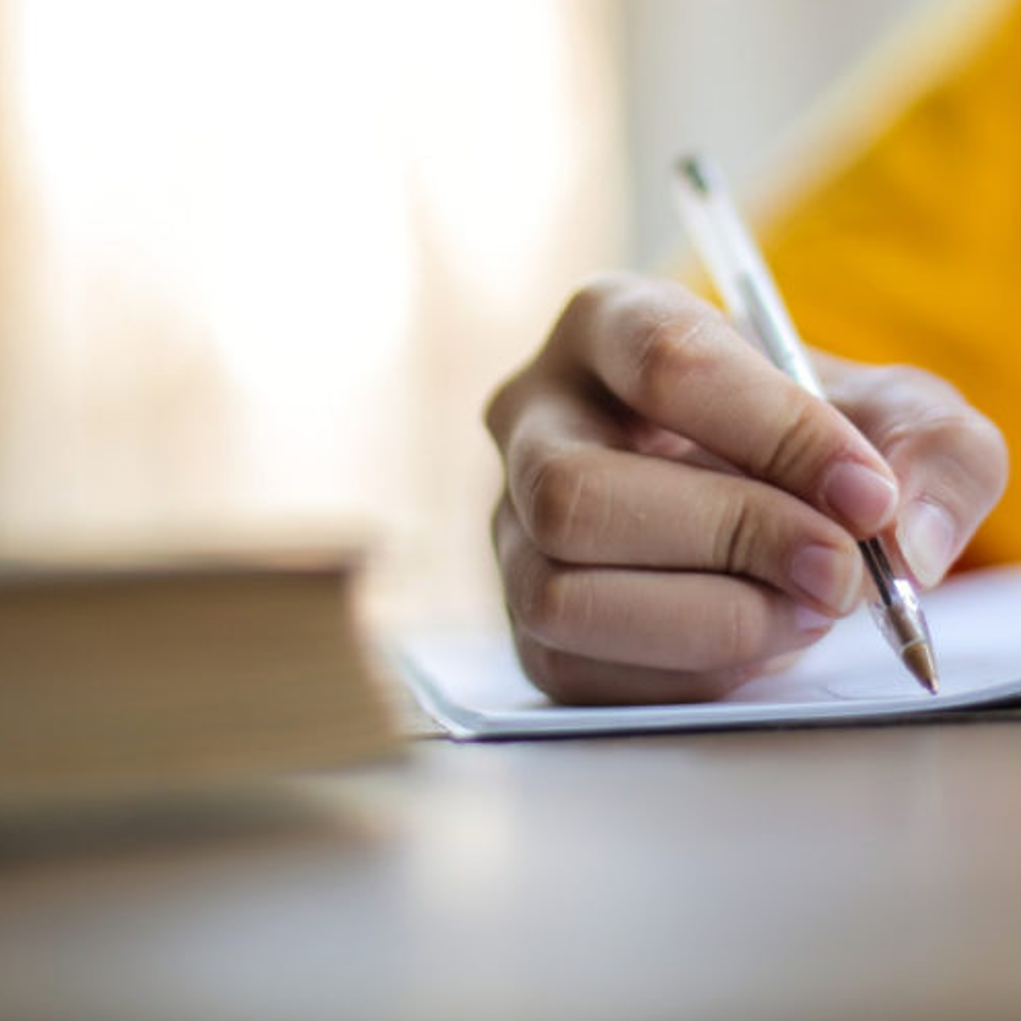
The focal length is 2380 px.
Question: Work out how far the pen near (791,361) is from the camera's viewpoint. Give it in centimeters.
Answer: 45 centimeters

